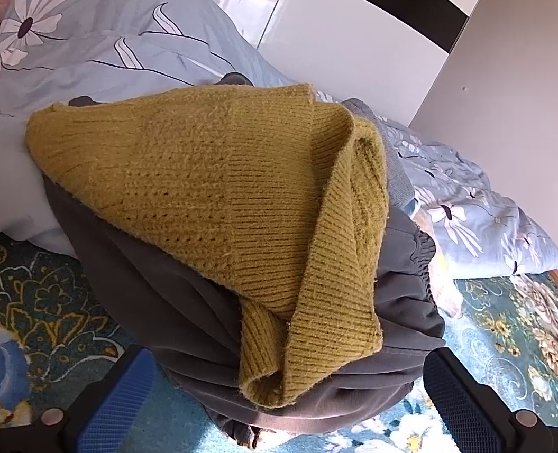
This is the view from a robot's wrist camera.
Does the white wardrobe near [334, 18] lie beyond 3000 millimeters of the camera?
no
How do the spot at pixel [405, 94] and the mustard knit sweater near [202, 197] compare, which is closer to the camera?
the mustard knit sweater near [202, 197]
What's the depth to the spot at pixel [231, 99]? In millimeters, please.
282 millimeters
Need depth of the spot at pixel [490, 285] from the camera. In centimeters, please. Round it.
63 centimeters
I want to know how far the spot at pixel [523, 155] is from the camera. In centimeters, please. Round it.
202 centimeters
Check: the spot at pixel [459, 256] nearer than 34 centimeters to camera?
no
